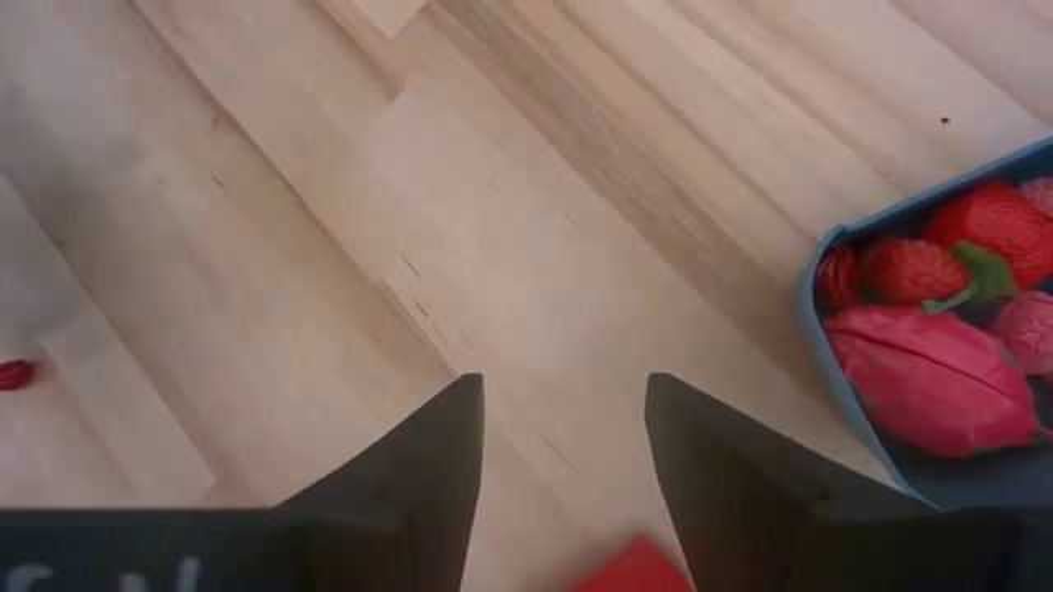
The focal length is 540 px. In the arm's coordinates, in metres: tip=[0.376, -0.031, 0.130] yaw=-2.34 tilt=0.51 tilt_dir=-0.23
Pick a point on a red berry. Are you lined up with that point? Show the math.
Red berry: pixel (915, 273)
Spot straight below the gripper: (630, 364)
Error right in the image ≈ 0.102 m
Error up in the image ≈ 0.034 m
Image right, in the arm's axes = (cos(yaw), sin(yaw)) = (cos(-2.34), sin(-2.34)) = (-0.696, -0.718)
Image up, in the arm's axes = (-sin(yaw), cos(yaw)) = (0.718, -0.696)
Move = error right · image right + error up · image up = 0.102 · (-0.696, -0.718) + 0.034 · (0.718, -0.696) = (-0.047, -0.097) m
New position = tip + move = (0.376, -0.031) + (-0.047, -0.097) = (0.329, -0.128) m
Length of the move = √((-0.047)² + (-0.097)²) = 0.108 m
Lined up (within 0.02 m)? 0.108 ≥ 0.02, so no
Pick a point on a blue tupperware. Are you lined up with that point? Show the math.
Blue tupperware: pixel (1004, 477)
Spot straight below the gripper: (630, 364)
Error right in the image ≈ 0.123 m
Error up in the image ≈ -0.034 m
Image right, in the arm's axes = (cos(yaw), sin(yaw)) = (cos(-2.34), sin(-2.34)) = (-0.696, -0.718)
Image up, in the arm's axes = (-sin(yaw), cos(yaw)) = (0.718, -0.696)
Move = error right · image right + error up · image up = 0.123 · (-0.696, -0.718) + (-0.034) · (0.718, -0.696) = (-0.110, -0.065) m
New position = tip + move = (0.376, -0.031) + (-0.110, -0.065) = (0.266, -0.096) m
Length of the move = √((-0.110)² + (-0.065)²) = 0.128 m
Lined up (within 0.02 m)? 0.128 ≥ 0.02, so no
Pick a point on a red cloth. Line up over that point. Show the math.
Red cloth: pixel (642, 569)
Spot straight below the gripper: (630, 364)
Error right in the image ≈ 0.005 m
Error up in the image ≈ -0.087 m
Image right, in the arm's axes = (cos(yaw), sin(yaw)) = (cos(-2.34), sin(-2.34)) = (-0.696, -0.718)
Image up, in the arm's axes = (-sin(yaw), cos(yaw)) = (0.718, -0.696)
Move = error right · image right + error up · image up = 0.005 · (-0.696, -0.718) + (-0.087) · (0.718, -0.696) = (-0.066, 0.057) m
New position = tip + move = (0.376, -0.031) + (-0.066, 0.057) = (0.310, 0.026) m
Length of the move = √((-0.066)² + 0.057²) = 0.087 m
Lined up to begin with (within 0.02 m)? 0.087 ≥ 0.02, so no
